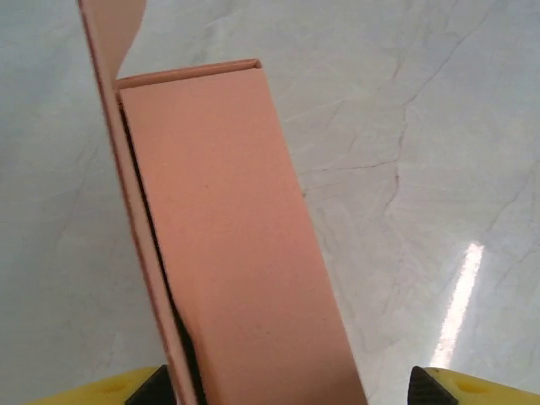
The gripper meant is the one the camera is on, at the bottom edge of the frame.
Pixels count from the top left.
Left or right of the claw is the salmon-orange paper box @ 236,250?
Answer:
Left.
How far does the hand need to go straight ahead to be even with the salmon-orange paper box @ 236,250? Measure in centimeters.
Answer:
Roughly 1.6 cm.
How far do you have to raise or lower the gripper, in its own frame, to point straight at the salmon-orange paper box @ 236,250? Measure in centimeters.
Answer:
Up: 2.9 cm.
